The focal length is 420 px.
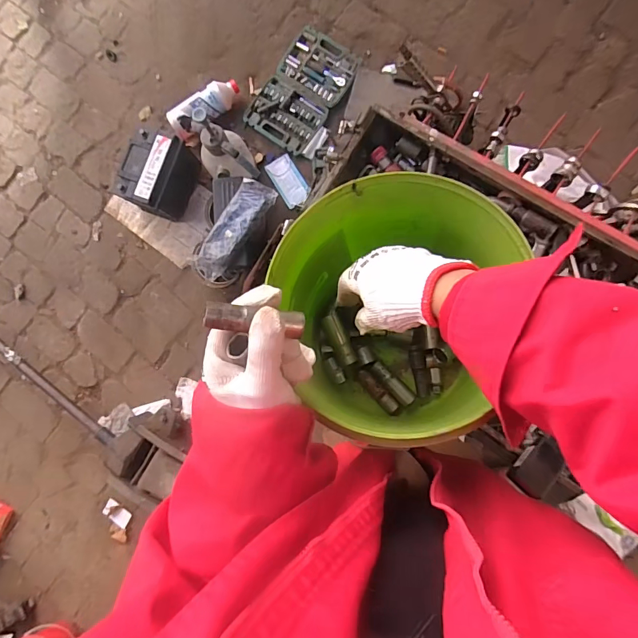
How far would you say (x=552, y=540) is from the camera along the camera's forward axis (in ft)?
0.988

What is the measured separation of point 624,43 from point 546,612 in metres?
1.548

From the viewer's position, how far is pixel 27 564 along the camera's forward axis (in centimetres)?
137.8

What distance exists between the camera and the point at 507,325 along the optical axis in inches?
10.83

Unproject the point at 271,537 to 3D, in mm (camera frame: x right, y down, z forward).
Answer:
(-31, 144, 277)

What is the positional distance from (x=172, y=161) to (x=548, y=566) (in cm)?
134.8

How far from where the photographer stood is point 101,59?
57.77 inches

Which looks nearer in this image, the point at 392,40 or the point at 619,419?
the point at 619,419

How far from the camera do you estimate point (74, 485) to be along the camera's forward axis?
1394mm

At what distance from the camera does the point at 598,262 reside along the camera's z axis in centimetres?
64.4

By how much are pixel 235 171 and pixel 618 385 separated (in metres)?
1.212

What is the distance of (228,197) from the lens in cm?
122.2

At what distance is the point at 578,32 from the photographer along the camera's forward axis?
122.3 centimetres

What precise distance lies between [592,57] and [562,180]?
0.888 meters

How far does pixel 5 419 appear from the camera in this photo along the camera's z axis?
4.681 ft

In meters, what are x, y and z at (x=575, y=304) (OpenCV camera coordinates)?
(0.159, -0.009, 0.262)

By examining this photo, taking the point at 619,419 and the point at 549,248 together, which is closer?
the point at 619,419

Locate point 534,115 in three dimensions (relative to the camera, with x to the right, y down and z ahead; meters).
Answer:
(0.650, -0.614, 1.276)

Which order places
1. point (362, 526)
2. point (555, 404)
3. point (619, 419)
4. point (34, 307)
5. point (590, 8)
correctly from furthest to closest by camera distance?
point (34, 307), point (590, 8), point (362, 526), point (555, 404), point (619, 419)

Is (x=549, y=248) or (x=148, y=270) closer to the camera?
(x=549, y=248)

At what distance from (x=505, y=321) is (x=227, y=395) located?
208 millimetres

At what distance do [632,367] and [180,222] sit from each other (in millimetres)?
1397

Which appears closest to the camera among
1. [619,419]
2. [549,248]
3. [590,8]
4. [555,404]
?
[619,419]
